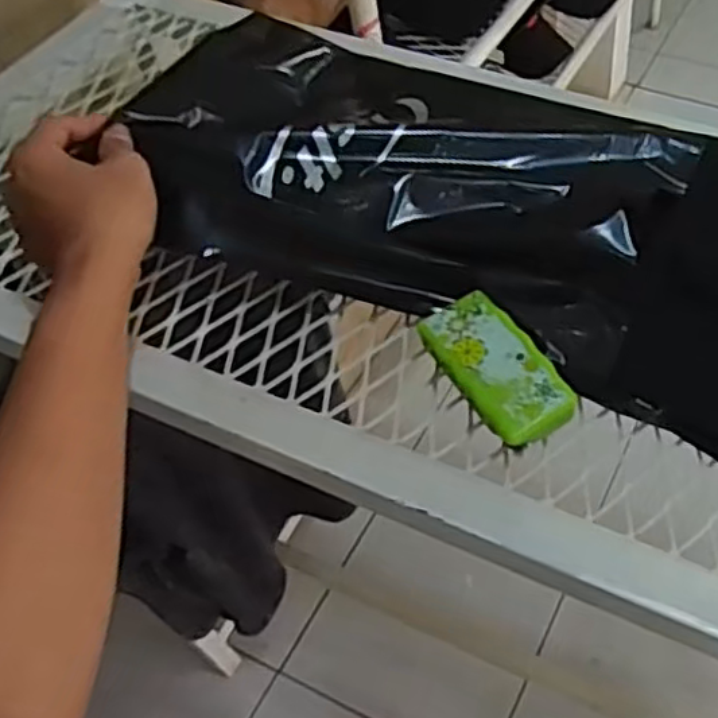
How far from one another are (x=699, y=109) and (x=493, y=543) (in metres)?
2.168

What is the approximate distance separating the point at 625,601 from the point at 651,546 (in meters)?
0.033

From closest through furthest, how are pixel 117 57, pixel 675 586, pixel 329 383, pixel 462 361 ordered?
pixel 675 586
pixel 462 361
pixel 329 383
pixel 117 57

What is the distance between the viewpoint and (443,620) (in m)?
1.527

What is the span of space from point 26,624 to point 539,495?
0.843 ft

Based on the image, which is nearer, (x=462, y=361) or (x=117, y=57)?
(x=462, y=361)

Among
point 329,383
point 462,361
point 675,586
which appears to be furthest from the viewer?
point 329,383

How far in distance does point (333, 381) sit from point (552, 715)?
1083mm

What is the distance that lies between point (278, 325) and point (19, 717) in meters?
0.285

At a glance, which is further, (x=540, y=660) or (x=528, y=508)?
(x=540, y=660)

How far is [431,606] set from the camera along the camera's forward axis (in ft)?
5.056

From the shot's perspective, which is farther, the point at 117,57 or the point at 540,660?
the point at 540,660

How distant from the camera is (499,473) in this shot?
493mm

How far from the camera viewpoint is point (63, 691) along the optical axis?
39.0cm

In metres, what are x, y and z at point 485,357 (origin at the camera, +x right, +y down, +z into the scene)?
(0.077, -0.001, 0.498)

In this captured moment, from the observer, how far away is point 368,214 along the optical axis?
0.587 m

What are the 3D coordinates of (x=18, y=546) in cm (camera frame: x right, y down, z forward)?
(-13.8, 7.7, 39.1)

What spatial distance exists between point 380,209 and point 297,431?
0.167 m

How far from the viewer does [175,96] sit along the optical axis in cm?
61.9

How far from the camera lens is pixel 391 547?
5.217 ft

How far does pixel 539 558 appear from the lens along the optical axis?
1.486 feet

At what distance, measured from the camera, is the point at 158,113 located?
0.606 m

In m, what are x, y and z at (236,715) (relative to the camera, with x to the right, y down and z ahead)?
(-0.187, 0.586, 1.496)
